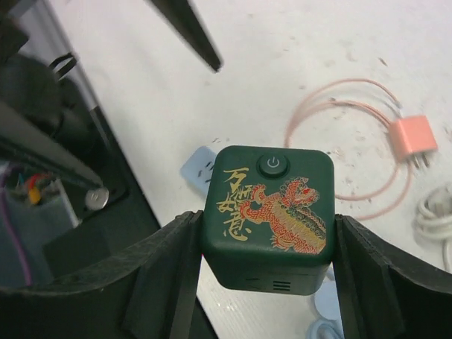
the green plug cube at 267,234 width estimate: 5 centimetres
